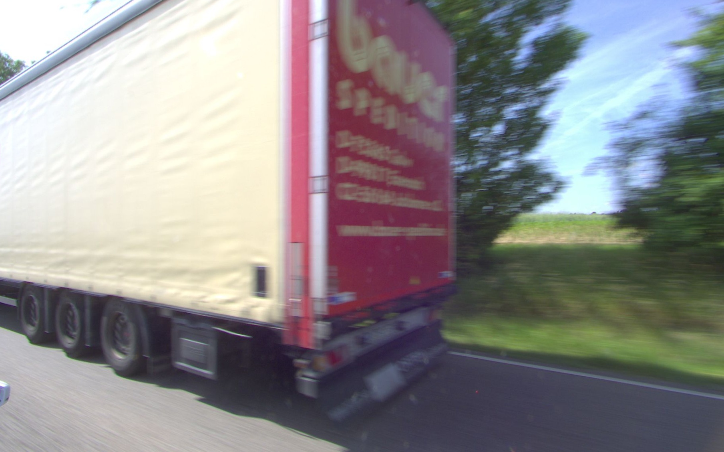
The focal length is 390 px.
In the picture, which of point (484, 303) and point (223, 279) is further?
point (484, 303)

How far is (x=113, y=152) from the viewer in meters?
4.33

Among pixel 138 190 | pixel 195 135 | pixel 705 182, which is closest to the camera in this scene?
pixel 195 135

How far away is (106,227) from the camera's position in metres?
4.41

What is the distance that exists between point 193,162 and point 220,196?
49cm

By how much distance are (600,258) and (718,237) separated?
1760 mm

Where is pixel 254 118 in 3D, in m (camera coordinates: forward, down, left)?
(3.09, -0.81, 0.84)

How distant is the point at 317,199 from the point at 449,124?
1.85 meters

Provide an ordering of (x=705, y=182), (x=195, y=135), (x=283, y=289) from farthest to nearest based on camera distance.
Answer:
1. (x=705, y=182)
2. (x=195, y=135)
3. (x=283, y=289)

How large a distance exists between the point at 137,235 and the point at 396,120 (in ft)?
9.58

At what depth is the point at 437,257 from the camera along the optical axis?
11.9 feet

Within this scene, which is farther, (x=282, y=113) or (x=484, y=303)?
(x=484, y=303)

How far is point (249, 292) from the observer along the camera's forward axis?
3.04 metres

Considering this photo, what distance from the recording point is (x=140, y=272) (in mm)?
3975

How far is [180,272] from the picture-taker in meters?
3.58

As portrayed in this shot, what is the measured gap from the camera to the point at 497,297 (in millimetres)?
7318

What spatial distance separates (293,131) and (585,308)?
578 centimetres

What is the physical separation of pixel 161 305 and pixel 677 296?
7.26 m

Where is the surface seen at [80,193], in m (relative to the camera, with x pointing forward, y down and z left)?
(4.78, -0.38, 3.46)

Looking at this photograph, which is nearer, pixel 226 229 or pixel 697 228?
pixel 226 229

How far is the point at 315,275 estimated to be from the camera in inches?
107

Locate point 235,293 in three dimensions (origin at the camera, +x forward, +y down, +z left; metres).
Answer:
(3.16, 0.52, 1.03)

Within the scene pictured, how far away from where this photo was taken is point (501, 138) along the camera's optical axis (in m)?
9.15
